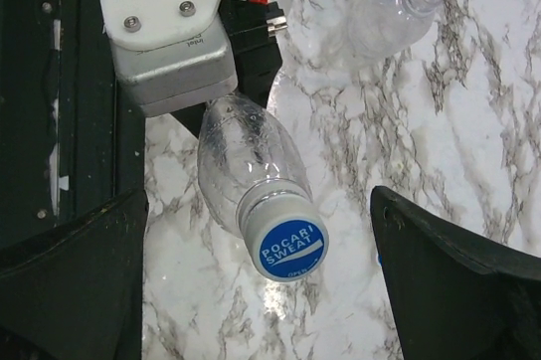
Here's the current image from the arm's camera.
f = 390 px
Interpolating halfway from the bottle at (393, 16) toward the cap at (284, 233), is the new point to the left or right of where you started?
Options: left | right
left
If the cap at (284, 233) were moved to exactly where the bottle at (393, 16) is, would it look smaller in the photo?
Options: yes | no
yes
If the cap at (284, 233) is tapped gently on its left side as the camera sees it, so it shifts a bit, are the bottle at (393, 16) and the cap at (284, 233) closer together or further apart afterwards?
Options: further apart | closer together
closer together
If both were identical tools, which would look larger to this wrist camera, the cap at (284, 233) or the bottle at (393, 16)?
Options: the bottle | the cap
the cap
